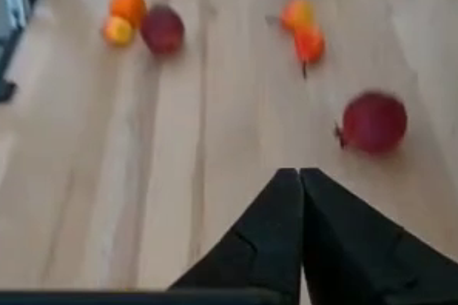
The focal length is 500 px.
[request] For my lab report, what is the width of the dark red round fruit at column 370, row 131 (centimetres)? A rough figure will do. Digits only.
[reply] 5
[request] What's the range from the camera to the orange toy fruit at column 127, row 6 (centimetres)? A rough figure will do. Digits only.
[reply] 56
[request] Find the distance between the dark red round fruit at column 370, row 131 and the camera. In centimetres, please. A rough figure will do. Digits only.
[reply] 37
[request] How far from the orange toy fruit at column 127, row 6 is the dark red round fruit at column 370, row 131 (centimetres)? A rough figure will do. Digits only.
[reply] 32
